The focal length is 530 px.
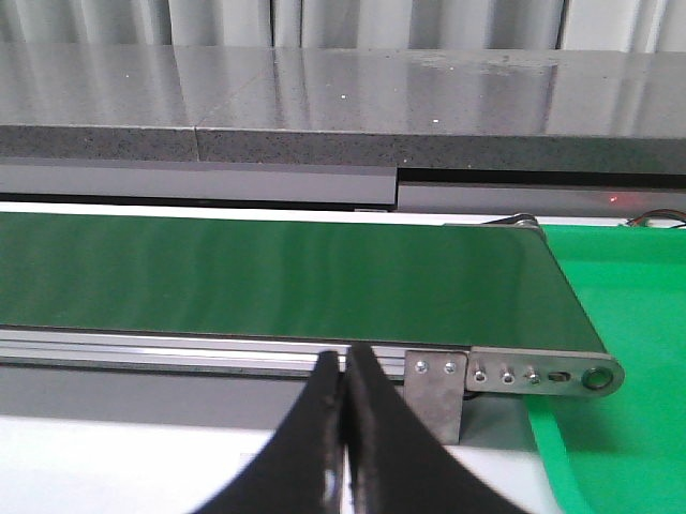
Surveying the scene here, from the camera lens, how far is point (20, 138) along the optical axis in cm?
58.9

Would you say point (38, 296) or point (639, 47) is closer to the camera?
point (38, 296)

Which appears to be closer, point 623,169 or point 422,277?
point 422,277

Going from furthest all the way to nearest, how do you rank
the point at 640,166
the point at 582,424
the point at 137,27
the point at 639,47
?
1. the point at 137,27
2. the point at 639,47
3. the point at 640,166
4. the point at 582,424

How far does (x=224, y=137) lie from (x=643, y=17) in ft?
2.66

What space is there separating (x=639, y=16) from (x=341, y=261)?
2.899 ft

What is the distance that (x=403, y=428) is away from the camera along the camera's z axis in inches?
3.16

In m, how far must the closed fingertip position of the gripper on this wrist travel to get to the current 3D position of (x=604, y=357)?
0.21

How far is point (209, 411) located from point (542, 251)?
0.25 meters

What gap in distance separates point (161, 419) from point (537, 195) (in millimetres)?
450

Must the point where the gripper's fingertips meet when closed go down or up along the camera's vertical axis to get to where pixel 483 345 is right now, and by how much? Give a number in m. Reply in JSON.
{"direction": "down", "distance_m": 0.022}

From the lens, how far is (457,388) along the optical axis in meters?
0.29

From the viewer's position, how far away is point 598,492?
0.28 metres

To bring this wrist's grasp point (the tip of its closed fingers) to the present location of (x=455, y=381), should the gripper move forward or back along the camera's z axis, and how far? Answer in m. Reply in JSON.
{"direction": "forward", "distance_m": 0.174}

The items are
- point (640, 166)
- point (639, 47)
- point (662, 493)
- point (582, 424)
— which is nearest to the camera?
point (662, 493)

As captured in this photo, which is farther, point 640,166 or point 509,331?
point 640,166

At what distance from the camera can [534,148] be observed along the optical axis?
542 millimetres

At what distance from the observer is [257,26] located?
1.10 metres

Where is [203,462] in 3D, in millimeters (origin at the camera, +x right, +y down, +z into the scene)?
(-78, 125, 304)

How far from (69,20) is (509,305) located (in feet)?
3.94

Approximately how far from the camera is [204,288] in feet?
1.11

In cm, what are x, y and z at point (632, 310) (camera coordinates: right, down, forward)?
(23.7, 5.3, 42.9)

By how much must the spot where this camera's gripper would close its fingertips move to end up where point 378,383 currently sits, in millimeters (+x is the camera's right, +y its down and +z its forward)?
(4, -7, -22)

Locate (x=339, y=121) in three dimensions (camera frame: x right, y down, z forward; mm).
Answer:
(0, -137, 587)

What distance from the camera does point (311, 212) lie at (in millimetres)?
607

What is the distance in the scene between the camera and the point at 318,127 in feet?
1.86

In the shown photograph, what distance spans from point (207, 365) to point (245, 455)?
5.8cm
